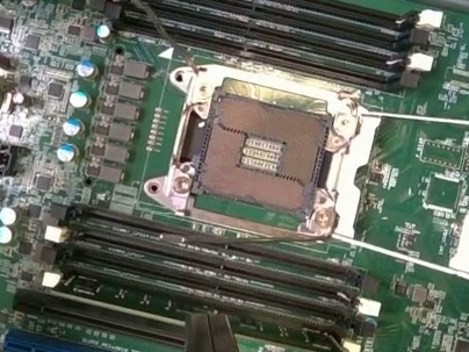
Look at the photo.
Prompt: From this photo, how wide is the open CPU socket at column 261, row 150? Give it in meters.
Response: 0.086 m

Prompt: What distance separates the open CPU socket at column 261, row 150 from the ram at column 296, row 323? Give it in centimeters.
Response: 8.6 cm

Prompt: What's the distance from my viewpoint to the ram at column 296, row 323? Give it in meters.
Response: 0.222 m

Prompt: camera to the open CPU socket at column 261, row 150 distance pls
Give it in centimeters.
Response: 22.7 cm

